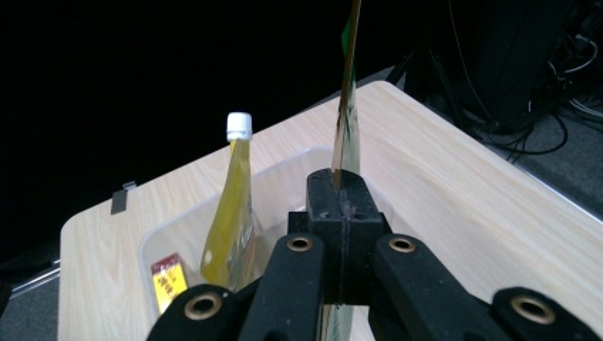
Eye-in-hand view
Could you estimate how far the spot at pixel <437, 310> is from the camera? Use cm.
5.2 centimeters or so.
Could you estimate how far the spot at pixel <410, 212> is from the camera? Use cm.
40.0 centimeters or so.
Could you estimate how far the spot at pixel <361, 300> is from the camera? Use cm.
8.1 centimeters or so.
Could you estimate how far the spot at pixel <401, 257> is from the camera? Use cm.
6.7 centimeters or so.
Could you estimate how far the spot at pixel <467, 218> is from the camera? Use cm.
38.3 centimeters or so.
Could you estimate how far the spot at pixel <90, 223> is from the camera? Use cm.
45.5 centimeters or so.
